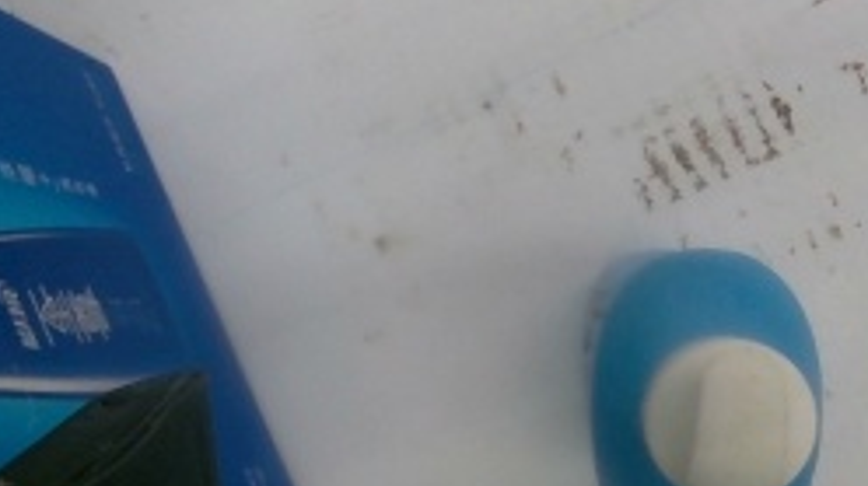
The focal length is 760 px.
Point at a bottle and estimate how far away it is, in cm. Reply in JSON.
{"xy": [705, 414], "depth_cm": 14.3}
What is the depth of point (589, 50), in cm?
32.5
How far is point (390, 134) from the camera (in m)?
0.34
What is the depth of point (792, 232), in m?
0.32
